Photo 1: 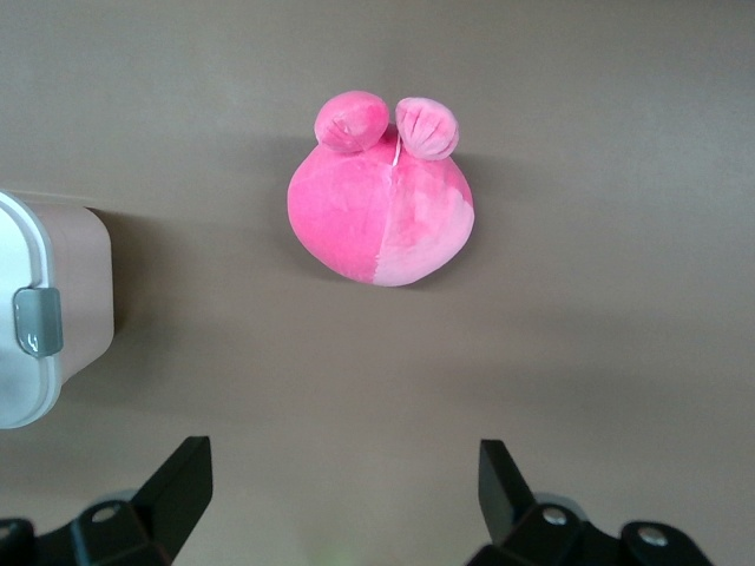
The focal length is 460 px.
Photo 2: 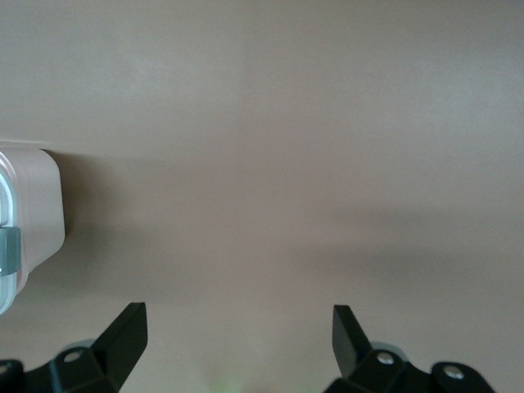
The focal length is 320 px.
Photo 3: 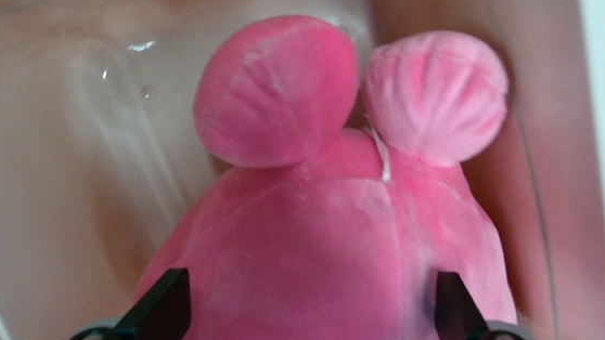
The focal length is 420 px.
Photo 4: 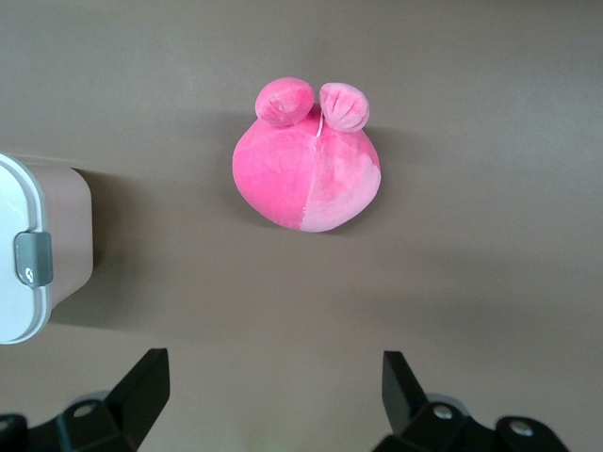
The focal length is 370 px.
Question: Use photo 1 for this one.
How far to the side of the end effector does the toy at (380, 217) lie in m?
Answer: It comes to 0.013 m right.

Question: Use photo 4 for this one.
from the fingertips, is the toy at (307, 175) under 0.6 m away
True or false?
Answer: true

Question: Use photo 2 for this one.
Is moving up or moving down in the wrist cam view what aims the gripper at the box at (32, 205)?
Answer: The answer is up.

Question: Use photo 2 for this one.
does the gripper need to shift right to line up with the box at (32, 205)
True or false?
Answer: false

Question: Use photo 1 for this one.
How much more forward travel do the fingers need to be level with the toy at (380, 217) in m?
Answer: That'd be 0.242 m.

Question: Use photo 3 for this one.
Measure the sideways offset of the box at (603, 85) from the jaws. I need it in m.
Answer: Should be 0.085 m right.

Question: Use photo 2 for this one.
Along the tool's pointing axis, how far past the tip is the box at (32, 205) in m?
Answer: 0.303 m or so.

